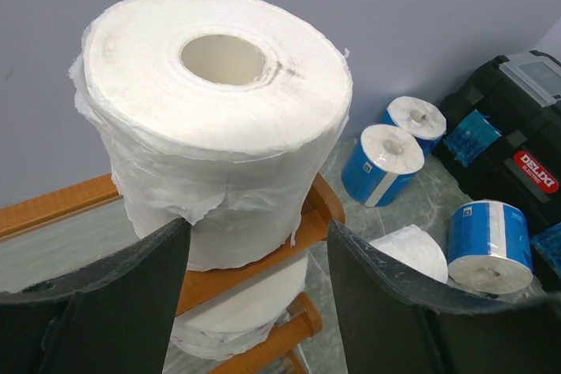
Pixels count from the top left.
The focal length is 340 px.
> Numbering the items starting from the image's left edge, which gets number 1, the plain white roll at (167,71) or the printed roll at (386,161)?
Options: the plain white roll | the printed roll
the plain white roll
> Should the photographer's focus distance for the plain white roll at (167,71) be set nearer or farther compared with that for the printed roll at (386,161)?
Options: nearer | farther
nearer
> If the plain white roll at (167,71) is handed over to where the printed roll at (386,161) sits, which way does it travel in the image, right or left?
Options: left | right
right
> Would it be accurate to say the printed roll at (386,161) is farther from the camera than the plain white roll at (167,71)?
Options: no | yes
yes
